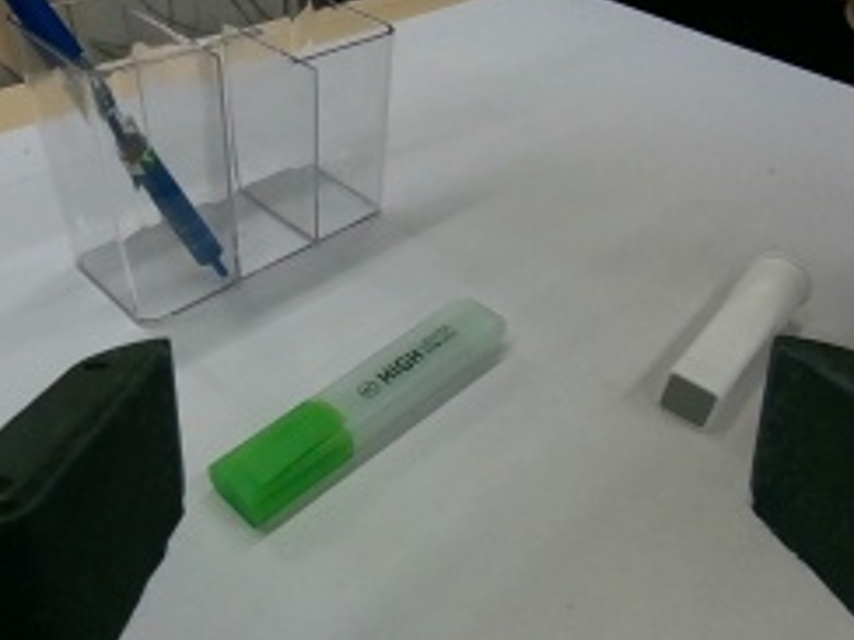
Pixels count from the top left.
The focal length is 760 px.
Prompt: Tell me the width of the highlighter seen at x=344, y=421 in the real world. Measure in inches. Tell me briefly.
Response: The estimated width of the highlighter seen at x=344, y=421 is 1.0 in.

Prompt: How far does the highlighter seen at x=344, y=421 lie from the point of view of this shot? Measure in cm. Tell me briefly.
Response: From the lens, the highlighter seen at x=344, y=421 is about 24.2 cm away.

